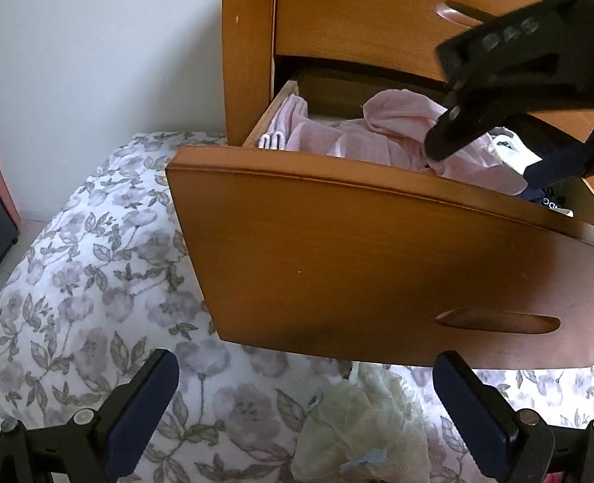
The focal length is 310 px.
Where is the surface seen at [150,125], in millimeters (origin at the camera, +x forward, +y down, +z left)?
(728, -328, 402)

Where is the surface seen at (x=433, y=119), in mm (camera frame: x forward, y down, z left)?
(188, -88, -96)

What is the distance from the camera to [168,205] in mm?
502

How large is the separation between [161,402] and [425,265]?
12.1 cm

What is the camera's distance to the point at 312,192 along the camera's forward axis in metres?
0.11

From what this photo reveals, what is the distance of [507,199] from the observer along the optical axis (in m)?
0.11

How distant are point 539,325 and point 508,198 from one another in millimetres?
109

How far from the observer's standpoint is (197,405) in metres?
0.28

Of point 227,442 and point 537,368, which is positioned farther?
point 227,442

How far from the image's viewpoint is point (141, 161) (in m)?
0.61

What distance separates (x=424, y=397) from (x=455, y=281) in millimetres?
240

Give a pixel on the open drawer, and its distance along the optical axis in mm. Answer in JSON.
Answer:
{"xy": [404, 242], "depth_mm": 119}

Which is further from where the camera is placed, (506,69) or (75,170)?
(75,170)

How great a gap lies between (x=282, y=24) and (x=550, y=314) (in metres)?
0.31

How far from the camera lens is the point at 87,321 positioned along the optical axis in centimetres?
33.6

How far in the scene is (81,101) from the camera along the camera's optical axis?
68.1 centimetres

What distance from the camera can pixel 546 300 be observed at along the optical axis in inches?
5.07

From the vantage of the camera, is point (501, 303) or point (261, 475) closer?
point (501, 303)

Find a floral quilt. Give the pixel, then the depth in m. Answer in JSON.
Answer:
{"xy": [107, 302], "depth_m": 0.360}
